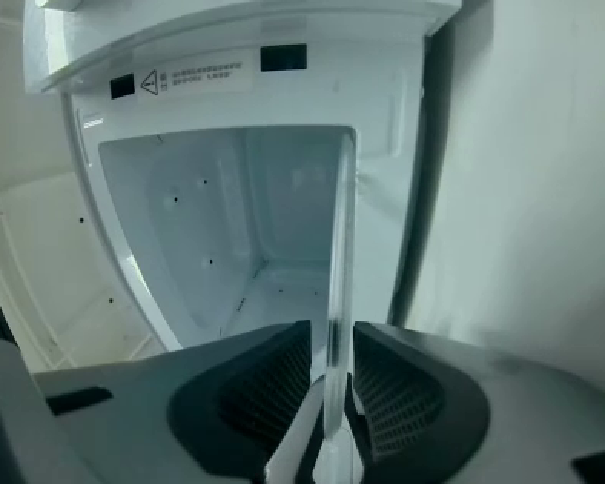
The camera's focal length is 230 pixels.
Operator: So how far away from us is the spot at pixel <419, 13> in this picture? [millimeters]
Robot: 51 millimeters
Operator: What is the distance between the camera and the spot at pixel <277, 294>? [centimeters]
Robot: 43.1 centimeters
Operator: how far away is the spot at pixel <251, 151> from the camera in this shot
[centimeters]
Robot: 36.5 centimeters
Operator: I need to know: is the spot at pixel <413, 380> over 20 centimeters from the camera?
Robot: no
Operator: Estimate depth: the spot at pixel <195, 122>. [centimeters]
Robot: 11.1 centimeters
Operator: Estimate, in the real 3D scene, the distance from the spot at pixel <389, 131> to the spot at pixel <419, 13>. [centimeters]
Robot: 5.3 centimeters
